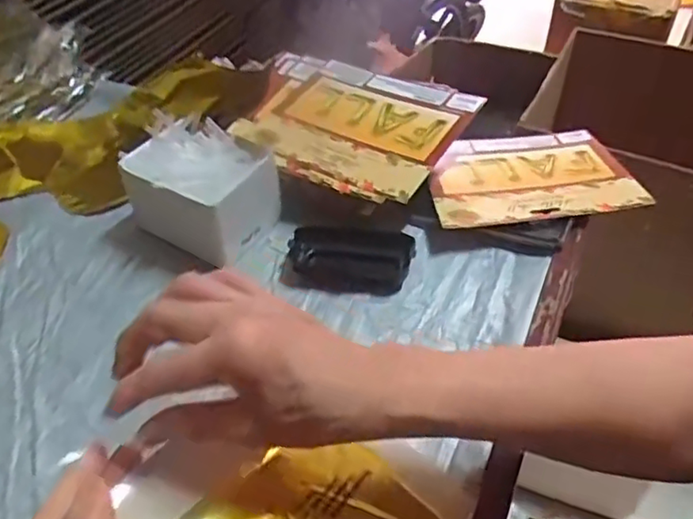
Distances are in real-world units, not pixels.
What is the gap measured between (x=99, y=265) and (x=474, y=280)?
13.93 inches

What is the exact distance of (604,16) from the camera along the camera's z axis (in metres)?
1.382

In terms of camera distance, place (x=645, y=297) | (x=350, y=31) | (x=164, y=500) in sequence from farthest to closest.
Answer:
(x=350, y=31) > (x=645, y=297) > (x=164, y=500)

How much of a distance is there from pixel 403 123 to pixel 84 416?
1.280ft

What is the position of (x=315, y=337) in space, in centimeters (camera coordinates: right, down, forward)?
(-1.6, 4.0, 31.7)

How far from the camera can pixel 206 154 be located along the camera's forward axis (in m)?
0.564

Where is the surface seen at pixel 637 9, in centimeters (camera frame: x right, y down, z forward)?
(64.5, -55.6, 136.9)

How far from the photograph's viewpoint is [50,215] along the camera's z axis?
650mm

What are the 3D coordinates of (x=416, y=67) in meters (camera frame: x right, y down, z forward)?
(0.175, -0.481, 1.548)

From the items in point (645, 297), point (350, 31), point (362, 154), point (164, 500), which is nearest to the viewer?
point (164, 500)

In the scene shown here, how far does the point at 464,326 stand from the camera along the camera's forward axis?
50.8cm

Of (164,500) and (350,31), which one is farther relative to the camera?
(350,31)

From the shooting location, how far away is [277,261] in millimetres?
582

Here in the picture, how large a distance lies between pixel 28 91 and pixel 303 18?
72.5 centimetres

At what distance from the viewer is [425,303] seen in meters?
0.531

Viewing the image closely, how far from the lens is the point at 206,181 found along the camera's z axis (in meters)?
0.550

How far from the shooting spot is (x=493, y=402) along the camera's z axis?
0.327m

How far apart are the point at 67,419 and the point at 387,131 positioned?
38.1 centimetres

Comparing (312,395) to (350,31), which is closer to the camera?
(312,395)

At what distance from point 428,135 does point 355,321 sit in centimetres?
20.3

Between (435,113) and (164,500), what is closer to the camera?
(164,500)

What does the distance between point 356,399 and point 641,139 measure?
5.961 ft

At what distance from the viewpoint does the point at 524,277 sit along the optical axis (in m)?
0.539
